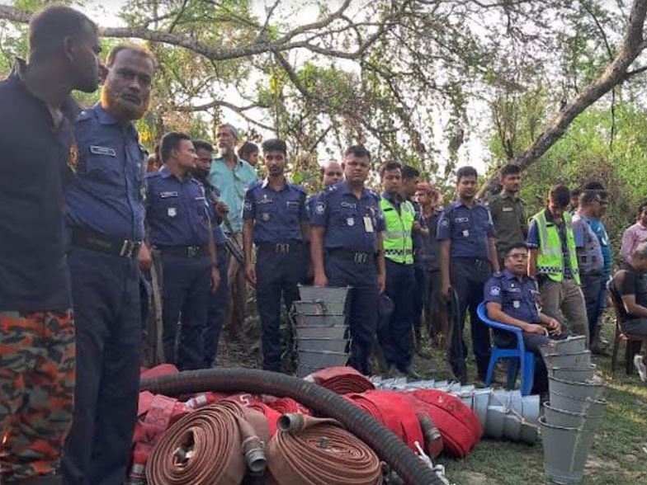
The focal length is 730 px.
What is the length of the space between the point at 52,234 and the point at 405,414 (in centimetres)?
226

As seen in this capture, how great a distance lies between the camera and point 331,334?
5.24m

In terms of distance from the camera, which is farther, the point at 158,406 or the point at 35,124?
the point at 158,406

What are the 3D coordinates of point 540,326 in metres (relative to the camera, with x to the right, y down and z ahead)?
(1.70, 0.66, 5.65)

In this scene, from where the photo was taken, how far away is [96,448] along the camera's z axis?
3032 millimetres

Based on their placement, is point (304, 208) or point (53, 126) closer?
point (53, 126)

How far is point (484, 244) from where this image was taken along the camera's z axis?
632cm

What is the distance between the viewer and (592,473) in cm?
417

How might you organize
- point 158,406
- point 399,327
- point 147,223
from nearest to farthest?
1. point 158,406
2. point 147,223
3. point 399,327

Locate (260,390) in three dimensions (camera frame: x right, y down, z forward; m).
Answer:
(-0.33, 0.77, 3.77)

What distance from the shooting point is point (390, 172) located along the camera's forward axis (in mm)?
6493

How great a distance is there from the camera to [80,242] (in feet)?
9.39

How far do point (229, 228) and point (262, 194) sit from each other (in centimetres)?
86

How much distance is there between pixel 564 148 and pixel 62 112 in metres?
15.8

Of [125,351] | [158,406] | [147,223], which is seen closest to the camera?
[125,351]

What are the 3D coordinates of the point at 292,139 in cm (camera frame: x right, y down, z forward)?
(-41, -138, 977)

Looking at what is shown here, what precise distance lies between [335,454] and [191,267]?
2.31 m

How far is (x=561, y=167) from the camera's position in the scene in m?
15.8

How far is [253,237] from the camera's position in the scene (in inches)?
234

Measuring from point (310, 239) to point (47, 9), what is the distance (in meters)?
3.47

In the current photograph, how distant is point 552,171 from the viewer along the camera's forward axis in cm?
1561

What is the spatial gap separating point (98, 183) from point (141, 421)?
1.25 m

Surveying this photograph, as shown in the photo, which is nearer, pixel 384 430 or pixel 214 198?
pixel 384 430
